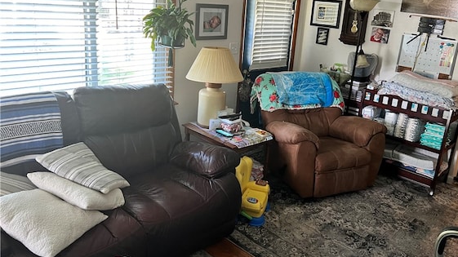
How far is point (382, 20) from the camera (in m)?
4.129
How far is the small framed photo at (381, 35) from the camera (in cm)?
416.4
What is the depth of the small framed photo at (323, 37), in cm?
459.4
